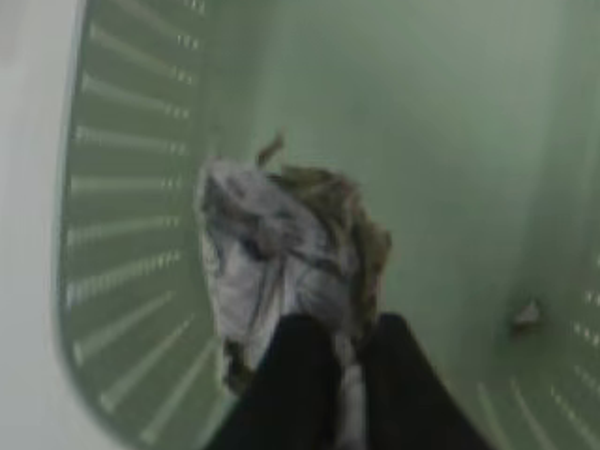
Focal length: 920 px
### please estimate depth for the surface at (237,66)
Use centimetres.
28.6

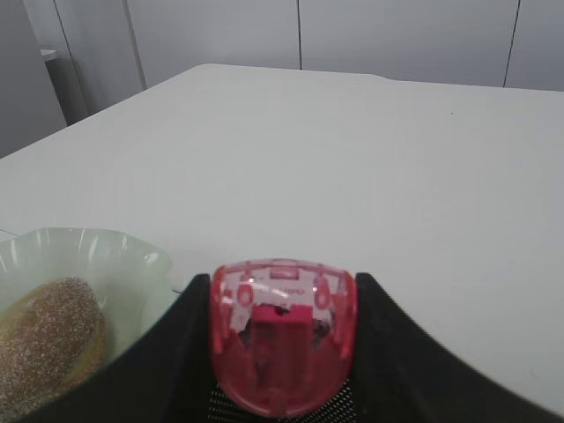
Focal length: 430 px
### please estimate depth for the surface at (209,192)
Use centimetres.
49.9

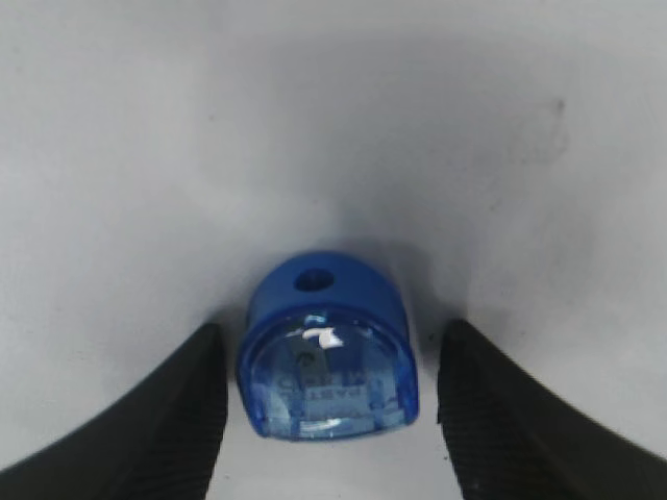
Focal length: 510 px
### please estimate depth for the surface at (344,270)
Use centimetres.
10.4

